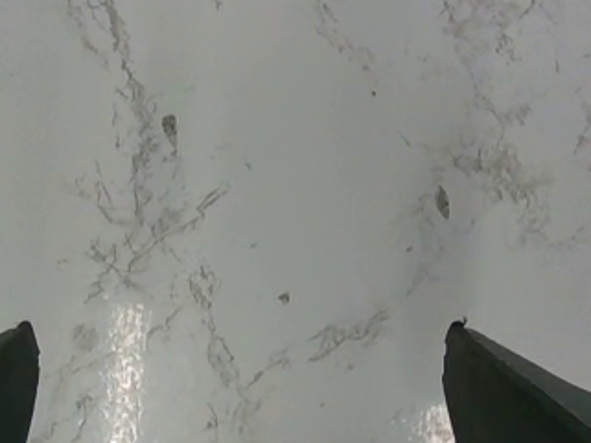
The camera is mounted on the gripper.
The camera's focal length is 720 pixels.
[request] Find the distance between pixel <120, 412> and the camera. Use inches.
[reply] 12.8 inches
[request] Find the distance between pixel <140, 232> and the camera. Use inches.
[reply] 13.1 inches
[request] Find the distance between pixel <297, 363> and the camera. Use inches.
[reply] 12.5 inches
